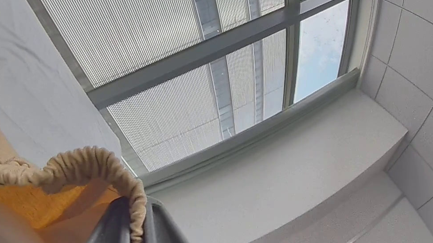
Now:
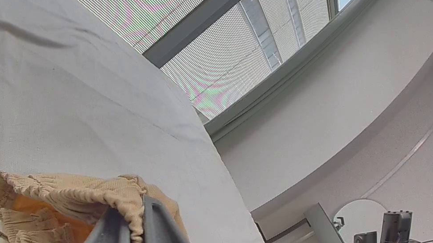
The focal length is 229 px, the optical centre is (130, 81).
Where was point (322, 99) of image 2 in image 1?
[255, 183]
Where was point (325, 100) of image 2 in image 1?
[257, 185]
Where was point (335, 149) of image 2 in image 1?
[256, 235]
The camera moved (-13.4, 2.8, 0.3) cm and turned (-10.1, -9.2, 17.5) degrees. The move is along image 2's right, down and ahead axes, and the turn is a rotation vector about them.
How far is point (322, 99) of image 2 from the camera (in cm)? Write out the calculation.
In image 1: (255, 183)
Lens distortion: too large to triangulate
Depth ≈ 160.8 cm
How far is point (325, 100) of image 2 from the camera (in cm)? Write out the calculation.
In image 1: (257, 185)
Lens distortion: too large to triangulate
Depth ≈ 159.1 cm
